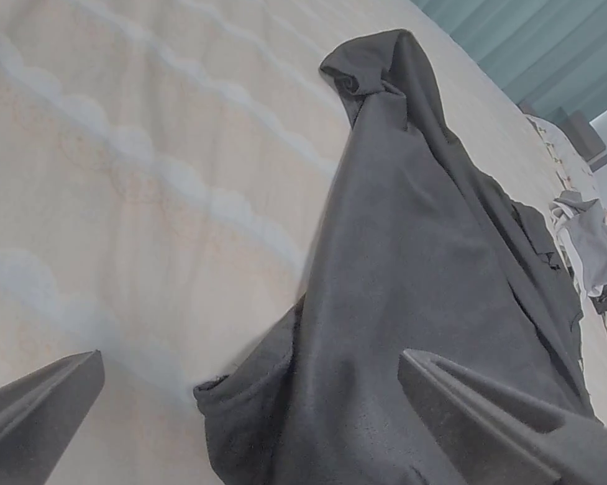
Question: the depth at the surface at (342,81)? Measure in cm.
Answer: About 26 cm.

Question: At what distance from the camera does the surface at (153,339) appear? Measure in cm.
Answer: Approximately 11 cm.

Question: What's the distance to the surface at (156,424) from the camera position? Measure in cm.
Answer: About 10 cm.

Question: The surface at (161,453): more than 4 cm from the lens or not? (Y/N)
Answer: Y.

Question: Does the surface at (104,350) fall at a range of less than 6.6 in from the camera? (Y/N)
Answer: Y.

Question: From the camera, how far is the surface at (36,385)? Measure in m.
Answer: 0.06 m or so.

